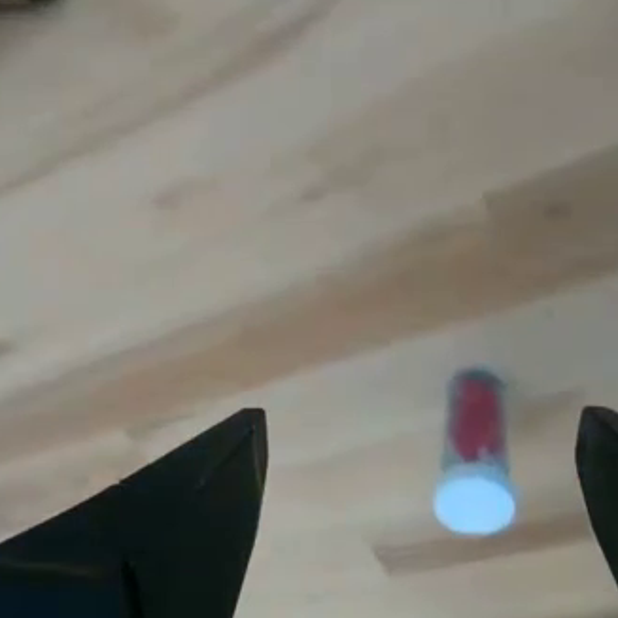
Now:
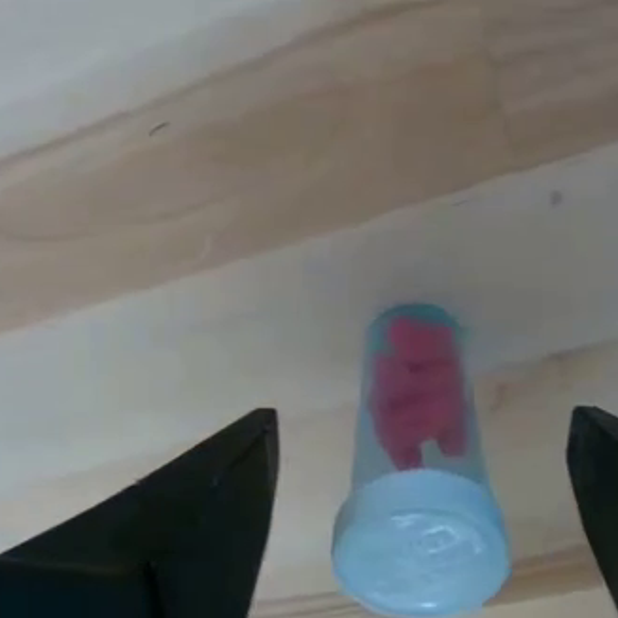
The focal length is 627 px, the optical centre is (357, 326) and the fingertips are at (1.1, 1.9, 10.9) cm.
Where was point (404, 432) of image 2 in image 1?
[468, 441]
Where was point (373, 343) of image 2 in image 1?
[450, 391]
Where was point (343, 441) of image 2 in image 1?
[437, 449]
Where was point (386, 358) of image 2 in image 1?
[459, 405]
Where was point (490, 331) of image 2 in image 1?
[521, 381]
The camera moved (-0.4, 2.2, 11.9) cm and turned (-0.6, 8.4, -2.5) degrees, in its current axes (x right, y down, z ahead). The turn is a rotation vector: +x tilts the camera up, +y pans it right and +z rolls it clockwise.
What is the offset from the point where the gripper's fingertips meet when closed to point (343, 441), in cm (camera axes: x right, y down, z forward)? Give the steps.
Match in image 1: (437, 449)
Lens distortion: small
Corrected for the turn = (437, 449) rotated by (0.6, -8.4, 2.5) degrees = (339, 443)
Disparity in x = 339 - 343 = -4 px, too small to triangulate
Depth ≈ 17.3 cm
Right of the camera = (x - centre x) × depth / focal length = (343 - 357) × 17.3 / 627 = -0.4 cm
Down from the camera = (y - centre y) × depth / focal length = (441 - 326) × 17.3 / 627 = 3.2 cm
From the fingertips = (right, down, depth) - fingertips = (-0.4, 3.2, 17.3) - (1.1, 1.9, 10.9) = (-1.5, 1.3, 6.4) cm
Would the fingertips close on that exact spot? no
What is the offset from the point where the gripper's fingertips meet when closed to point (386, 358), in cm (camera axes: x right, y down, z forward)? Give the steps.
Match in image 1: (459, 405)
Lens distortion: small
Corrected for the turn = (459, 405) rotated by (0.6, -8.4, 2.5) degrees = (363, 400)
Disparity in y = 400 - 358 = 42 px
Pixels from centre = 400 - 326 = 74 px
Depth = (focal length × move down - pixels from centre × move ahead) / disparity = (627 × 2.2 - 74 × 11.9) / 42 = (1379.4 - 880.6) / 42 = 498.8 / 42 = 11.9 cm
Right of the camera = (x - centre x) × depth / focal length = (386 - 357) × 11.9 / 627 = 0.6 cm
Down from the camera = (y - centre y) × depth / focal length = (358 - 326) × 11.9 / 627 = 0.6 cm
From the fingertips = (right, down, depth) - fingertips = (0.6, 0.6, 11.9) - (1.1, 1.9, 10.9) = (-0.5, -1.3, 1.0) cm
Would the fingertips close on that exact spot? maybe
